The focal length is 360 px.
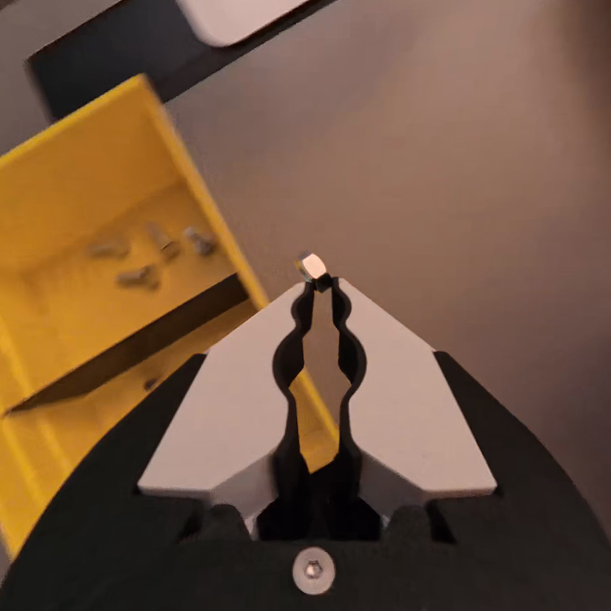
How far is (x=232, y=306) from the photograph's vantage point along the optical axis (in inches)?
12.89

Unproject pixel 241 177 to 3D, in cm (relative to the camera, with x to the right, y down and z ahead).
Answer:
(-5.8, -11.9, 34.9)

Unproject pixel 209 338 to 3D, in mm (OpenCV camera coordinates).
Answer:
(-85, 30, 334)

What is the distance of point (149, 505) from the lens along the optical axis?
63mm

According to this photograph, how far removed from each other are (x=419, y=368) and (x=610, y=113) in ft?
1.23

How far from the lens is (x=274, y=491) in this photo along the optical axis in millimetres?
73

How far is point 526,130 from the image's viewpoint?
0.32 meters

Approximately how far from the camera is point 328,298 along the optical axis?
326 mm

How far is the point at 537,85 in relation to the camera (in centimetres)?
32.1

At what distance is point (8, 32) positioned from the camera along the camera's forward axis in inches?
15.62

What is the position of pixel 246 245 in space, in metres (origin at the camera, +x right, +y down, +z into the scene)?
(-0.053, -0.055, 0.342)

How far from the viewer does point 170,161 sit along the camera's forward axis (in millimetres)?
330

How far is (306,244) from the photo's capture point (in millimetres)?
334

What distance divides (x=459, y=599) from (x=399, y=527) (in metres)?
0.01
